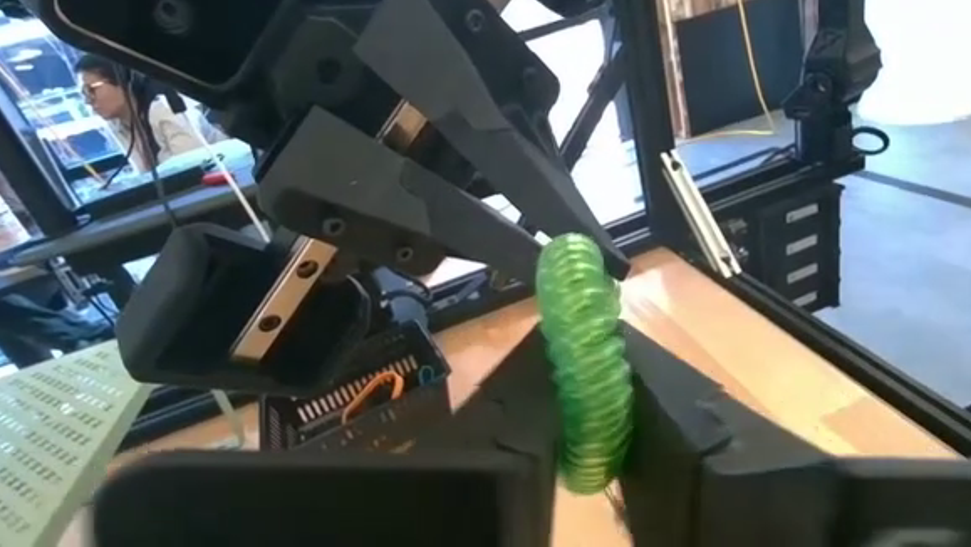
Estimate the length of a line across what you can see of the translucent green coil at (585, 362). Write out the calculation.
True size ≈ 1.1 cm
Edges: (555, 367), (624, 357)
Apparent size = √((624 - 555)² + (367 - 357)²) = 70 px
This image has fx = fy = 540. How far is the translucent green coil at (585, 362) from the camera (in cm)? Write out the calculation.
Distance from the camera = focal length · true size / apparent size = 540 · 1.1 / 70 = 8.5 cm
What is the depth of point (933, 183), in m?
2.23
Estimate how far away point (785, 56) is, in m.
3.18
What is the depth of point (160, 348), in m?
0.14
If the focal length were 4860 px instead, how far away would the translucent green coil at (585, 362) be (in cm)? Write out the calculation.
Distance from the camera = focal length · true size / apparent size = 4860 · 1.1 / 70 = 76.4 cm
